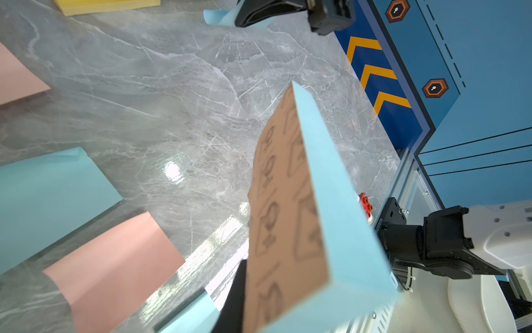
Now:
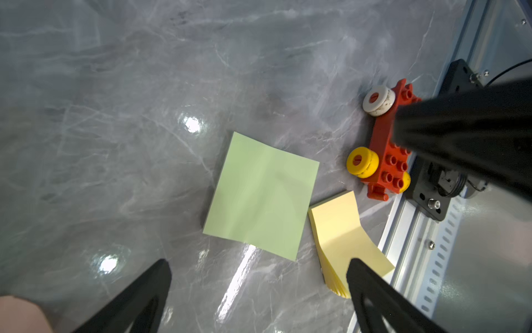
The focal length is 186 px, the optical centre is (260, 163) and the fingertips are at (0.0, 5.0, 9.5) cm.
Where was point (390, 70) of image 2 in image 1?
[358, 186]
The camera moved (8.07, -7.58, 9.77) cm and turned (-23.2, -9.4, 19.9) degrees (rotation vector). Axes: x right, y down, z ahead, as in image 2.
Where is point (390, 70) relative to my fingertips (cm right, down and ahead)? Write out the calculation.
Match in image 1: (358, 186)
Lens distortion: small, but non-square pixels can throw off triangulation
Estimated depth: about 22.0 cm
Right of the camera: about 15.5 cm
Down from the camera: about -10.3 cm
Offset = (right, down, depth) - fingertips = (15.5, -10.3, 22.0) - (0.0, 5.0, 9.5) = (15.5, -15.3, 12.5) cm
Between the fingers? no
